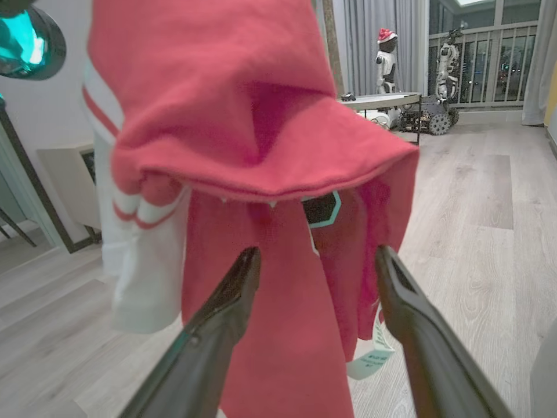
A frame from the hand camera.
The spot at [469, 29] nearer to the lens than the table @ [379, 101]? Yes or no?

No

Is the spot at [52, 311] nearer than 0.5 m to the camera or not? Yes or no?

No

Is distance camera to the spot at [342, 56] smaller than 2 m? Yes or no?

No

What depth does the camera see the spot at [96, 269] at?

Estimated at 1.37 m.

